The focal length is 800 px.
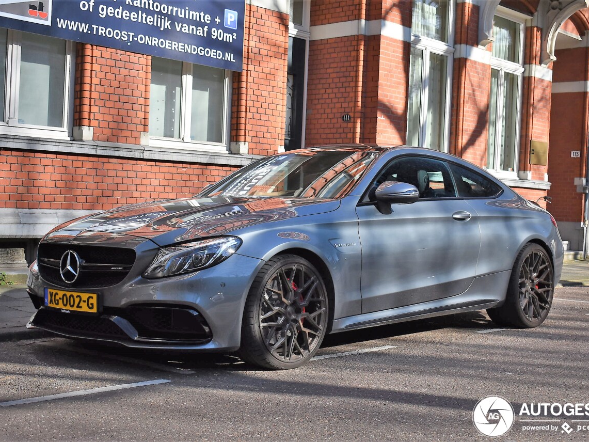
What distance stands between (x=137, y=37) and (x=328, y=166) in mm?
5122

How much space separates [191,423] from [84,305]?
4.79 ft

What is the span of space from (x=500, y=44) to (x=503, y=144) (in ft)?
7.49

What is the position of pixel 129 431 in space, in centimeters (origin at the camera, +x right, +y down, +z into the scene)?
(-81, 104, 397)

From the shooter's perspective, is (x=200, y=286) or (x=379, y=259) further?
(x=379, y=259)

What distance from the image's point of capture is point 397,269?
6.20 m

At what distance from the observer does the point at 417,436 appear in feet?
13.3

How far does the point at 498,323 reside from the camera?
7.83m

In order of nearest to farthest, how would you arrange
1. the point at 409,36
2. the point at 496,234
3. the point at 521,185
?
the point at 496,234, the point at 409,36, the point at 521,185

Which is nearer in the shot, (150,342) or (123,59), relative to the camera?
(150,342)

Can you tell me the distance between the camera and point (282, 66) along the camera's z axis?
42.3ft

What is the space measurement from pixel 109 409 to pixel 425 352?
9.39ft

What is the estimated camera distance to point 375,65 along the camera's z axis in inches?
558

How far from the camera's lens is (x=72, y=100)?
33.4ft

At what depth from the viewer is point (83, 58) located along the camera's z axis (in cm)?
1012

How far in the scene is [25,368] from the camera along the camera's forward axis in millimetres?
5355

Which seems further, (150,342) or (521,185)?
(521,185)

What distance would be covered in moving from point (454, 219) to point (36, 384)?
362 cm

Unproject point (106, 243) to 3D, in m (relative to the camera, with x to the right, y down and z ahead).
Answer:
(-1.22, 0.15, 5.22)

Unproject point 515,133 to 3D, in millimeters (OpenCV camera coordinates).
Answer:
(5156, -2030, 18681)

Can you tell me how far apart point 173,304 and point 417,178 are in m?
2.64

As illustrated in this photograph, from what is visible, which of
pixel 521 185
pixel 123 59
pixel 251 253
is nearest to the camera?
pixel 251 253

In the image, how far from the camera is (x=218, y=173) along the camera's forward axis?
11.8 m
